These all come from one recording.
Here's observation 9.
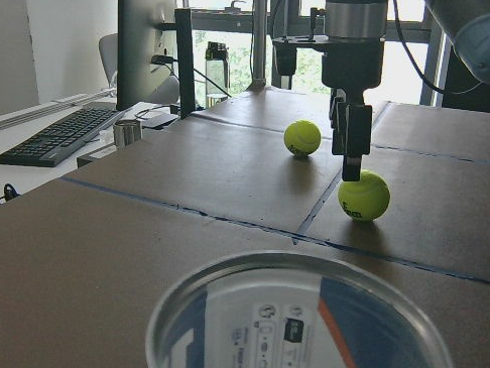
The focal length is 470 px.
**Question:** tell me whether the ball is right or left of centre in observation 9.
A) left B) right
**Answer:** B

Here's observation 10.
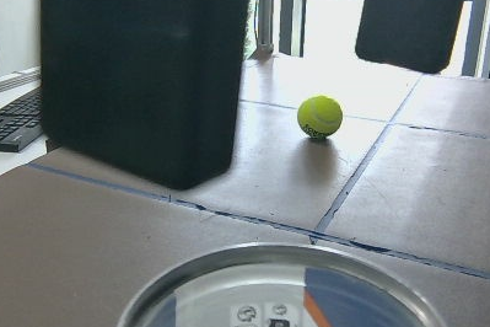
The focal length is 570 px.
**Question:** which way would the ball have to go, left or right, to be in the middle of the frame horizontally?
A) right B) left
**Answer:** B

